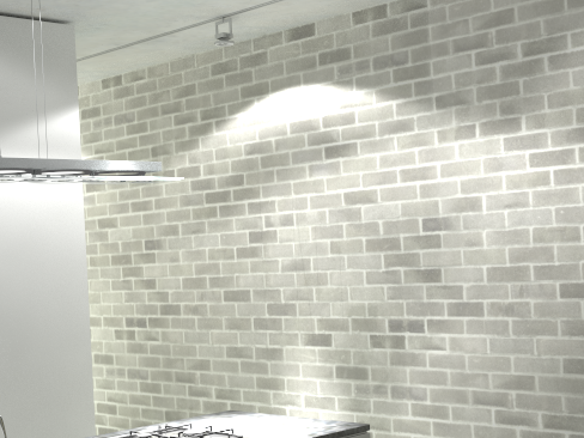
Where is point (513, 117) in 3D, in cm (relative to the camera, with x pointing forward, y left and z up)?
(502, -106, 48)

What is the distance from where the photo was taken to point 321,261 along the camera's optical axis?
598 cm

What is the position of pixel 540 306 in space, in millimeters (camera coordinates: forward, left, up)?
(4925, -1167, -413)

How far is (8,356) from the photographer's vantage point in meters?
5.37

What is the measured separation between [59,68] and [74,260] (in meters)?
1.01

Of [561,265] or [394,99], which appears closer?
[561,265]

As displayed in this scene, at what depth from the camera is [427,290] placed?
17.8ft

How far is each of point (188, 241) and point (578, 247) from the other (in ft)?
9.43

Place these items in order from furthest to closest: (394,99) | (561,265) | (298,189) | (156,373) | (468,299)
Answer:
1. (156,373)
2. (298,189)
3. (394,99)
4. (468,299)
5. (561,265)

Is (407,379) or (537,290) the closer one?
(537,290)

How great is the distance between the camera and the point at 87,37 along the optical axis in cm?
617

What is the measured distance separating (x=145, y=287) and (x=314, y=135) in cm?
189

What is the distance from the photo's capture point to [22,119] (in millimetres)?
5504

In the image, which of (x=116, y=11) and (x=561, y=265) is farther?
(x=116, y=11)

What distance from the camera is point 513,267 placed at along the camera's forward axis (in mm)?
5029

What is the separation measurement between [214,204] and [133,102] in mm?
1096

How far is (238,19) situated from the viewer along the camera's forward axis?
19.3 ft

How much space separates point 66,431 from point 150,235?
1.90 metres

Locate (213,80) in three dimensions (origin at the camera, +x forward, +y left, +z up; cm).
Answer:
(665, 48, 86)

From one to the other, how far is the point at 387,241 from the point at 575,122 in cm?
128

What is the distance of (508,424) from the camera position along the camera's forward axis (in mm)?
5065

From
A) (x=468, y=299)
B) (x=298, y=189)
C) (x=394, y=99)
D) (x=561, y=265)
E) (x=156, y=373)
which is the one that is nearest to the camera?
(x=561, y=265)

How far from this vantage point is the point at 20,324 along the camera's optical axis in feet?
17.8
